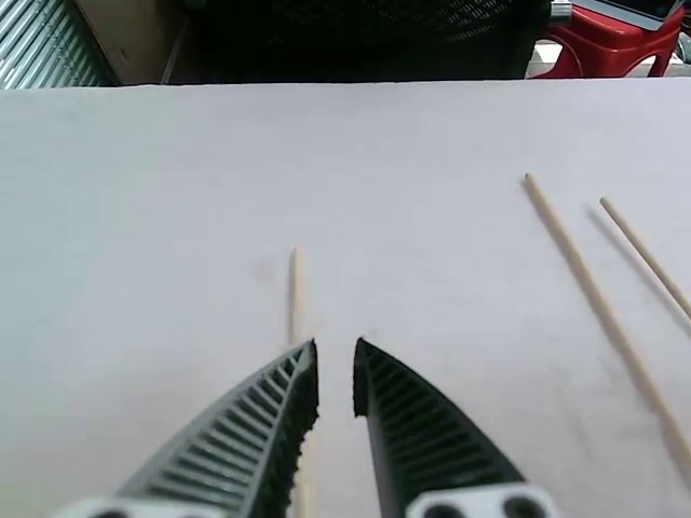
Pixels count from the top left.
Tell me how far into the scene the point at 194,332 sits, measured from the camera.
Answer: 255mm
Give me the depth of the point at 532,409.
Answer: 231mm
Please give distance of the point at 495,300 from the point at 62,324.
Answer: 228mm
What is the distance between the camera and the point at 495,300?
Answer: 262mm
From the camera, how far is the point at 62,324?
Answer: 257mm
Give the depth of the point at 136,313 relative to the camera.
Answer: 260mm
